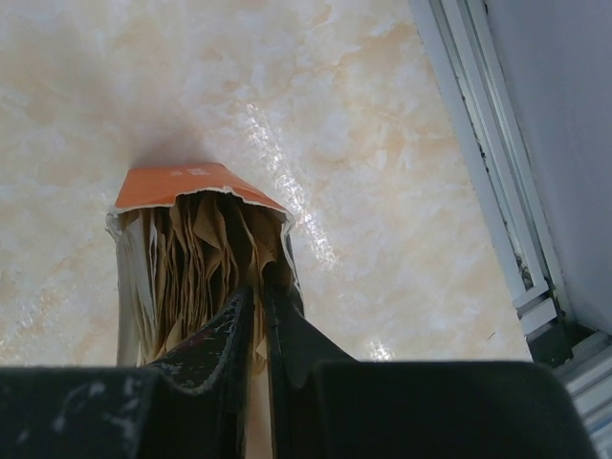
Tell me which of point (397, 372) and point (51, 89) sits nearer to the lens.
Point (397, 372).
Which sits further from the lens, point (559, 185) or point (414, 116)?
Point (559, 185).
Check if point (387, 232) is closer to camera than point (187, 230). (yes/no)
No.
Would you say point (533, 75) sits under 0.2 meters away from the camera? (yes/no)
No.
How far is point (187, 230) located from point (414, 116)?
0.175 meters.
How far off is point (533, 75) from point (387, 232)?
0.163 meters.
